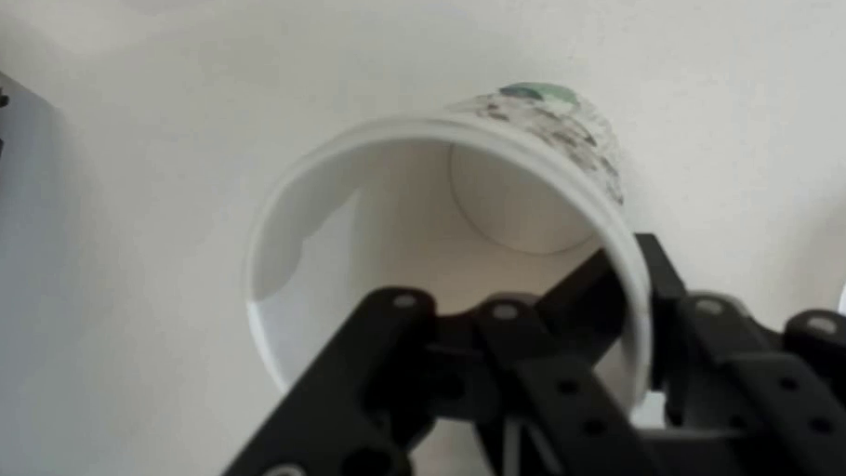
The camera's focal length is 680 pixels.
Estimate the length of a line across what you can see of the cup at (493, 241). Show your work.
Actual size: about 8.7 cm
Edge pixels: (255, 228), (639, 249)
Size in the image = sqrt((639 - 255)^2 + (249 - 228)^2) = 385 px
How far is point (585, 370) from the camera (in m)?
0.10
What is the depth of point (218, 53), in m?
0.30
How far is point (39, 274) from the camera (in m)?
0.40
